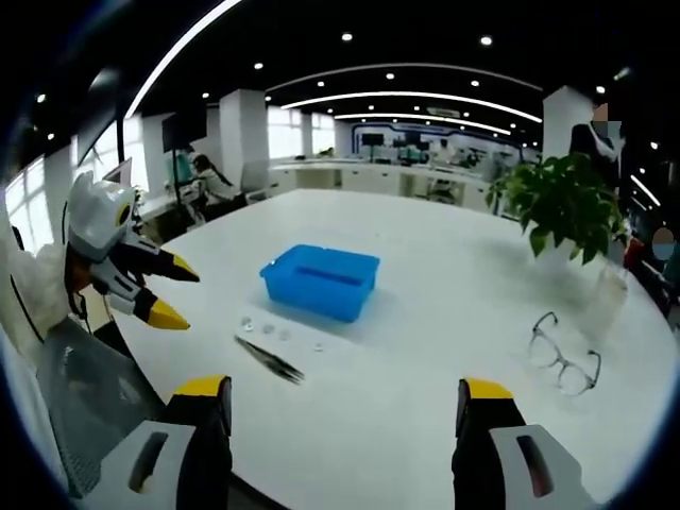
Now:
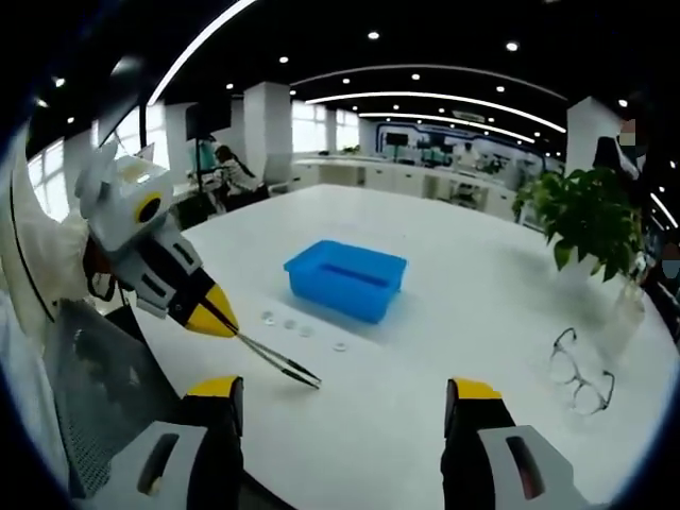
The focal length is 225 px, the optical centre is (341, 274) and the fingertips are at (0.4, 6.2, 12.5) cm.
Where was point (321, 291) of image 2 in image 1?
[297, 295]
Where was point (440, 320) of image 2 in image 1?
[417, 315]
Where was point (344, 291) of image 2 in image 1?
[319, 293]
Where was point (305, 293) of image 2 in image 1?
[281, 298]
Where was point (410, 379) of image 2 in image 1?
[390, 375]
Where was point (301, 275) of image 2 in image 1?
[277, 280]
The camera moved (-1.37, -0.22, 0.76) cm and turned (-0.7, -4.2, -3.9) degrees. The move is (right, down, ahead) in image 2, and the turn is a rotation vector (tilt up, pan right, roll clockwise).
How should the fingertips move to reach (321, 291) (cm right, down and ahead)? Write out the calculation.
Same point in image 1: (297, 295)
Lens distortion: small
Corrected for the turn = (297, 295) rotated by (0.7, 4.2, 3.9) degrees = (313, 290)
Disparity in x = 313 - 321 = -8 px, too small to triangulate
Depth ≈ 32.8 cm
Right of the camera = (x - centre x) × depth / focal length = (321 - 341) × 32.8 / 225 = -2.9 cm
Down from the camera = (y - centre y) × depth / focal length = (291 - 274) × 32.8 / 225 = 2.5 cm
Offset = (right, down, depth) - fingertips = (-2.9, 2.5, 32.8) - (0.4, 6.2, 12.5) = (-3.3, -3.7, 20.3) cm
Between the fingers? no
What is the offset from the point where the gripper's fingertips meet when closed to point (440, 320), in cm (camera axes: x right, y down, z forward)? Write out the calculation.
Same point in image 1: (417, 315)
Lens distortion: small
Corrected for the turn = (417, 315) rotated by (0.7, 4.2, 3.9) degrees = (433, 319)
Disparity in x = 433 - 440 = -7 px, too small to triangulate
Depth ≈ 31.1 cm
Right of the camera ≈ 14.8 cm
Down from the camera ≈ 7.0 cm
Offset = (right, down, depth) - fingertips = (14.8, 7.0, 31.1) - (0.4, 6.2, 12.5) = (14.4, 0.8, 18.6) cm
Between the fingers? no
